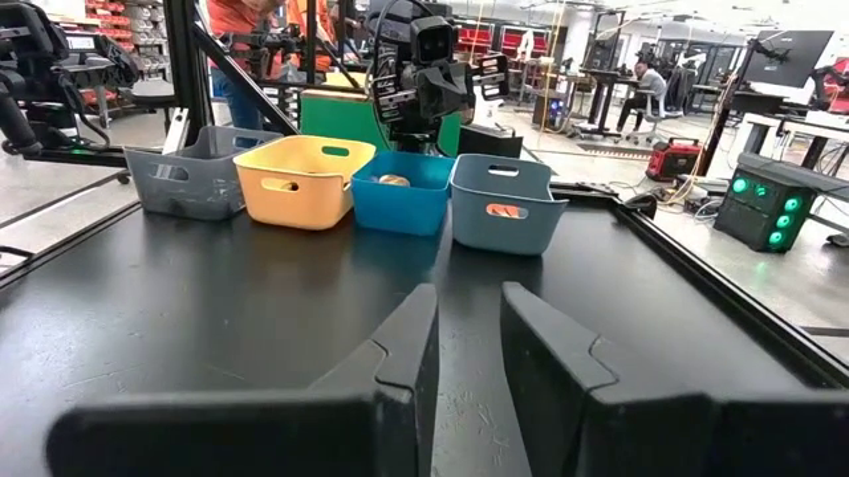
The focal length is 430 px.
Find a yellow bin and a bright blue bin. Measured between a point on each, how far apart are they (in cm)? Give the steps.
Yellow bin: pixel (311, 176), depth ≈ 50.9 cm
Bright blue bin: pixel (399, 210), depth ≈ 55.3 cm
Gap across the image ≈ 10.8 cm
Depth gap = 55.3 - 50.9 = 4.4 cm
Distance = sqrt(gap across the image^2 + depth gap^2) = sqrt(10.8^2 + 4.4^2) = 11.7 cm
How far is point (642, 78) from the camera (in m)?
4.22
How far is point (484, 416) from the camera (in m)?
0.29
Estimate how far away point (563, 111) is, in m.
4.64
